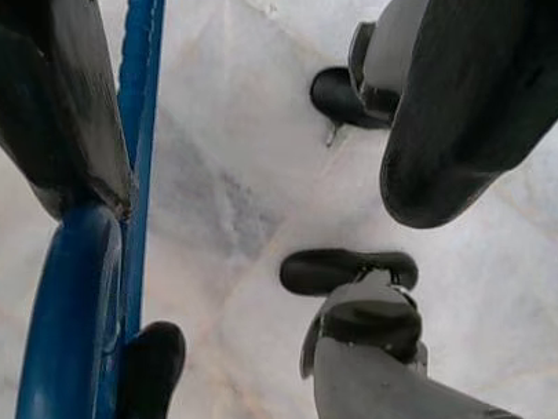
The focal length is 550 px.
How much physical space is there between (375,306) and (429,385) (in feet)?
0.34

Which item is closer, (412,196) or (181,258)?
(412,196)

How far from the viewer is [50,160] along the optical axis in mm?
71

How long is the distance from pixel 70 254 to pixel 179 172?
2.369ft

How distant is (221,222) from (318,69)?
0.815 feet

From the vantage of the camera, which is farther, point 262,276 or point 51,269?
point 262,276

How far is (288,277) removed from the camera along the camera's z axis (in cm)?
79.0

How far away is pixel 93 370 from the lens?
6.9 centimetres

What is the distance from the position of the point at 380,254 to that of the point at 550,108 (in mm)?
747

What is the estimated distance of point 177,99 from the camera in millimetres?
771

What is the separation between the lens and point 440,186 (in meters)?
0.09

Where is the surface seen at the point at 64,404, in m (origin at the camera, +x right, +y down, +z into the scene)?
(-0.028, 0.025, 0.067)

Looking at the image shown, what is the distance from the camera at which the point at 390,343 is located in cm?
40.6

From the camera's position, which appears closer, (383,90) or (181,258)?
(383,90)

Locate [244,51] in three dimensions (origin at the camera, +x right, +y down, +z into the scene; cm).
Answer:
(-4.8, -21.1, 76.5)

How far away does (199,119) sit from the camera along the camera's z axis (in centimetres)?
77.5

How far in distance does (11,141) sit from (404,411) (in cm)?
28.9

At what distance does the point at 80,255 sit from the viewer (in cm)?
7.1

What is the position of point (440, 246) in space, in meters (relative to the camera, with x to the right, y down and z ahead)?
(0.228, 0.054, 0.811)

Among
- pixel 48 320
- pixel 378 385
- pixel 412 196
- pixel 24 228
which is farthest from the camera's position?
pixel 24 228

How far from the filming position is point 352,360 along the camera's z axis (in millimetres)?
382

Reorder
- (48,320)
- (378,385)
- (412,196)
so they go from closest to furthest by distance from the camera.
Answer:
(48,320)
(412,196)
(378,385)
